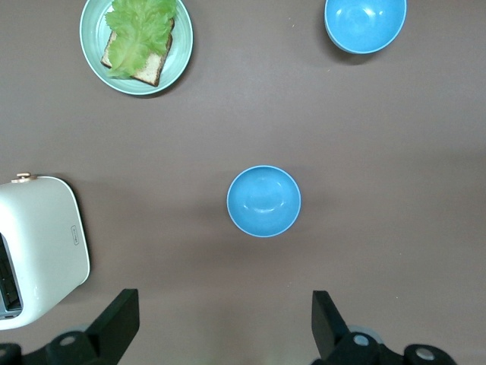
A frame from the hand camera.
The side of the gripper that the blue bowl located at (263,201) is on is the right.
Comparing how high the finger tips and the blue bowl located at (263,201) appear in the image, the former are lower.
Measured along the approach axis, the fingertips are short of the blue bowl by 409 mm.
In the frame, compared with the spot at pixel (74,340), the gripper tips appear higher.
